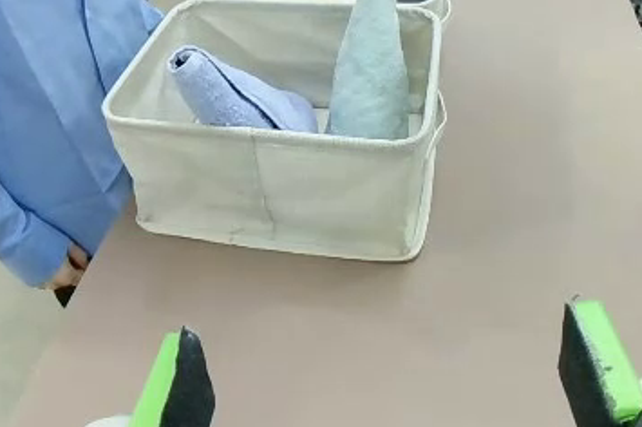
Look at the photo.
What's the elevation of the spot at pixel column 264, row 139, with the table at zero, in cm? 13.4 centimeters.
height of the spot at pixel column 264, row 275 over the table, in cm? 0.0 centimeters.
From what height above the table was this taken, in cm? 47.0 centimeters.
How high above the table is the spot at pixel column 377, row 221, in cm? 5.3 centimeters.
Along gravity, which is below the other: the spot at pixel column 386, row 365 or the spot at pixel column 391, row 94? The spot at pixel column 386, row 365.
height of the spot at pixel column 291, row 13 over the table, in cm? 12.0 centimeters.
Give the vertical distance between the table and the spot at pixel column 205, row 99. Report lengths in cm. 15.6 centimeters.
